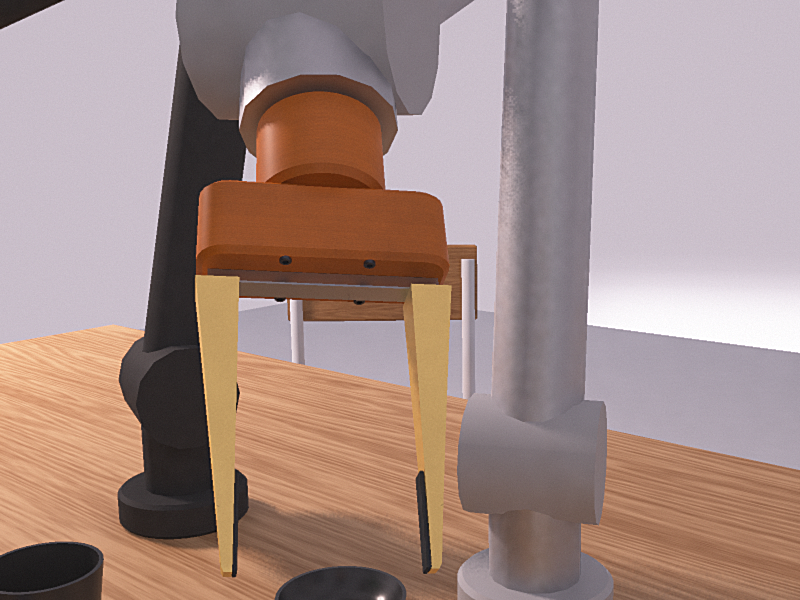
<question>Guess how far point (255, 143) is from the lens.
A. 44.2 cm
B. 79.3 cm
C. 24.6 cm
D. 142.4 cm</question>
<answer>A.</answer>
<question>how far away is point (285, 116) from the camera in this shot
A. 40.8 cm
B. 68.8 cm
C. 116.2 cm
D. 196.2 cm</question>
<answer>A.</answer>
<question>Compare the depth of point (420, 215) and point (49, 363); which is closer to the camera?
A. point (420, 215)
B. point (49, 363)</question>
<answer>A.</answer>
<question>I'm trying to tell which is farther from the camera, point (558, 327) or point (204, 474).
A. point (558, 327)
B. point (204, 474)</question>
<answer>B.</answer>
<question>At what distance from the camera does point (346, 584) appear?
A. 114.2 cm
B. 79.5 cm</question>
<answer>B.</answer>
